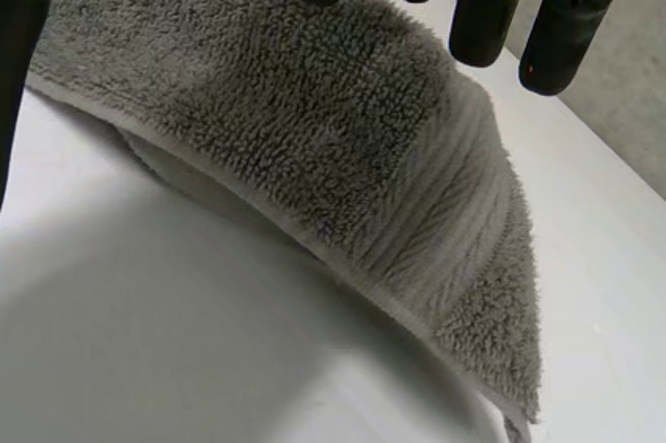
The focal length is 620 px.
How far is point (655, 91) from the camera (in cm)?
59.5
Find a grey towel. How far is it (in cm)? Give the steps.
Position in the image: (333, 117)
Endpoints: (265, 223), (414, 24)
Size in the image = √((414 − 265)² + (223 − 24)²) = 249 px
Physical size ≈ 7.9 cm
Depth = focal length × physical size / size in the image = 620 × 7.9 / 249 = 19.7 cm
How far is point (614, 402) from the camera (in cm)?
29.3
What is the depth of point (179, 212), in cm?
20.9
